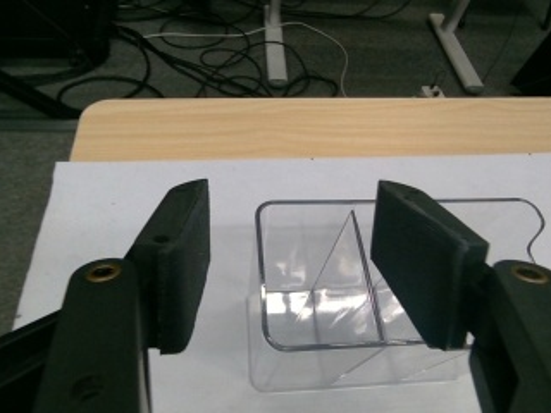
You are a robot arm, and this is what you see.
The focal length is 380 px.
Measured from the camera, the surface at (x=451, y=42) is 60 in away.
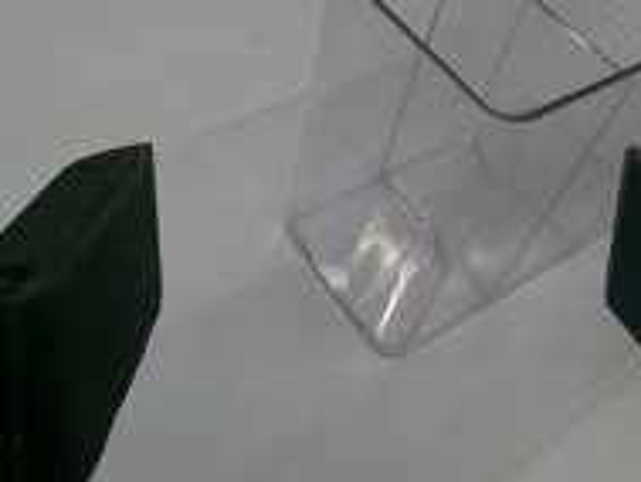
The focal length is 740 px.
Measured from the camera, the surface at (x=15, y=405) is 3 in away.
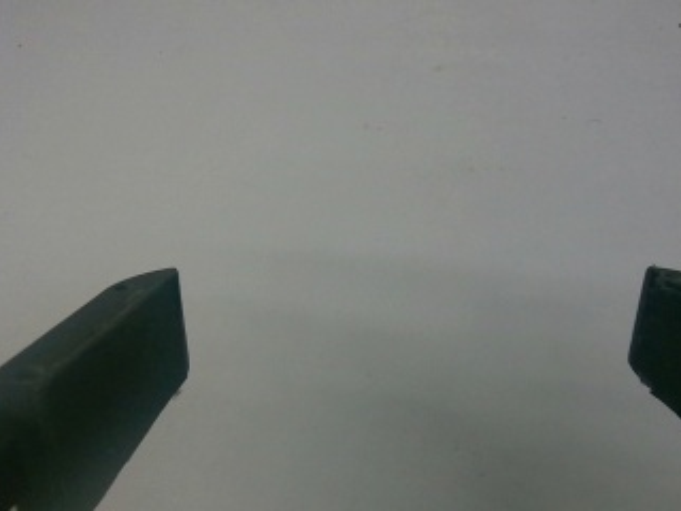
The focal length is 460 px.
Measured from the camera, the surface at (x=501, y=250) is 7 in away.
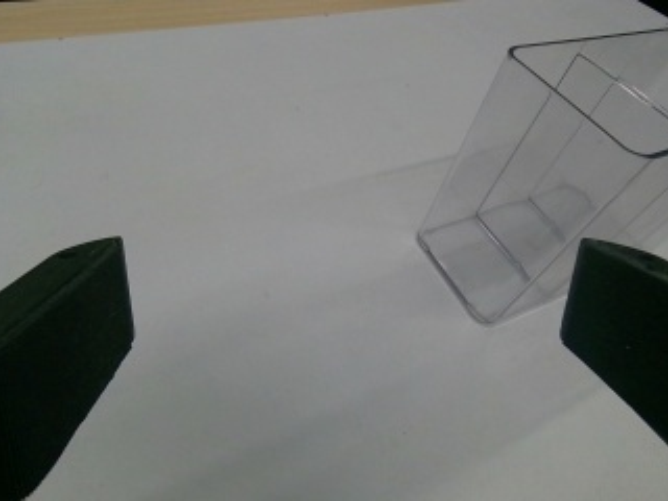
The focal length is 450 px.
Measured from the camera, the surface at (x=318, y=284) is 8 in away.
